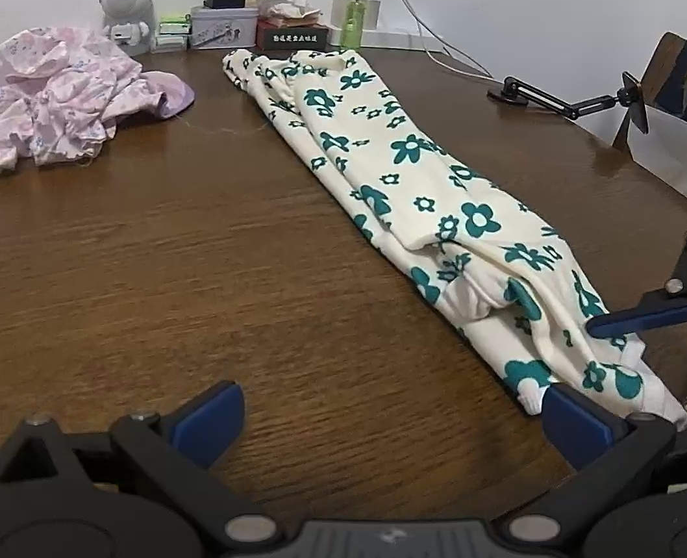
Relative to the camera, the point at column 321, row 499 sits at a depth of 16.1 centimeters.
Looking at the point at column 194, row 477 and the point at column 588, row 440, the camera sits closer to the point at column 194, row 477.
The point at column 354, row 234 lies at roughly 29.6 centimeters from the camera.
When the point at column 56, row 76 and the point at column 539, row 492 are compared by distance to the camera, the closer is the point at column 539, row 492.
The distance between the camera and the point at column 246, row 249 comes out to 27.3 centimeters.
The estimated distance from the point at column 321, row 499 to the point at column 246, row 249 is 15.5 centimeters.
